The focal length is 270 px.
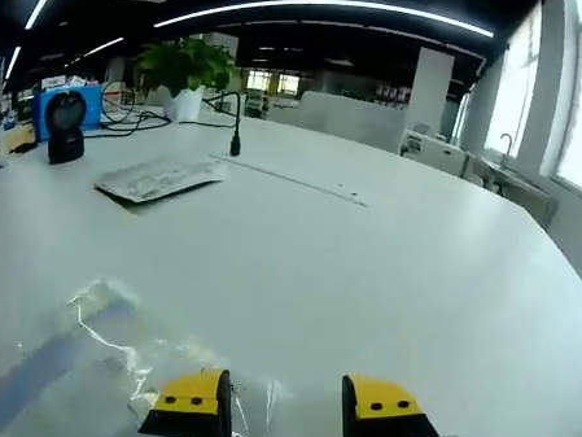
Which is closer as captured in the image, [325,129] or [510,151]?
[325,129]

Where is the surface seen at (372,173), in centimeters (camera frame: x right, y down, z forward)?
(16.7, -9.5, 54.5)

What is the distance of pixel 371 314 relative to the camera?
17.7 centimetres

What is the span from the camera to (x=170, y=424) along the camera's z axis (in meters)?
0.056

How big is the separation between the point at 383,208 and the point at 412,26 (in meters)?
4.655

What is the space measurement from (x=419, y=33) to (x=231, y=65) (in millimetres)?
4338

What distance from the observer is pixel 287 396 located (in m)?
0.113

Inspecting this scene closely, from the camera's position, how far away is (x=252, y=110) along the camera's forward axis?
15.472ft

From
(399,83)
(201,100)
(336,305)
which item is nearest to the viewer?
(336,305)

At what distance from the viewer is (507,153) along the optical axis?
1.827 m

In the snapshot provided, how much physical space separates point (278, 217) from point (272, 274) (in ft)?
0.318

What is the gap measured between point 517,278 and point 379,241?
0.669ft

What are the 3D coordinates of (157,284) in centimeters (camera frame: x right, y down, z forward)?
(-9.2, 4.4, 17.0)

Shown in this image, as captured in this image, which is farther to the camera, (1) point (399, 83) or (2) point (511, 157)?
(1) point (399, 83)

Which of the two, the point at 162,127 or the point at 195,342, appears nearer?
the point at 195,342

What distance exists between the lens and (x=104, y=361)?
10.6 centimetres

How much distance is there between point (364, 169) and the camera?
560mm

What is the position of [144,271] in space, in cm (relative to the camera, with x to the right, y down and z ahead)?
(-10.7, 3.7, 17.8)

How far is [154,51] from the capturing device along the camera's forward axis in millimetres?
697

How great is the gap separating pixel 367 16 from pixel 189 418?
495.7 cm

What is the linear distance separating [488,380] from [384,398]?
0.411 feet

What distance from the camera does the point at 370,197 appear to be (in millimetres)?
397

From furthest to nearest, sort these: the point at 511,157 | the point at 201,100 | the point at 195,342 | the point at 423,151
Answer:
the point at 423,151 > the point at 511,157 > the point at 201,100 > the point at 195,342
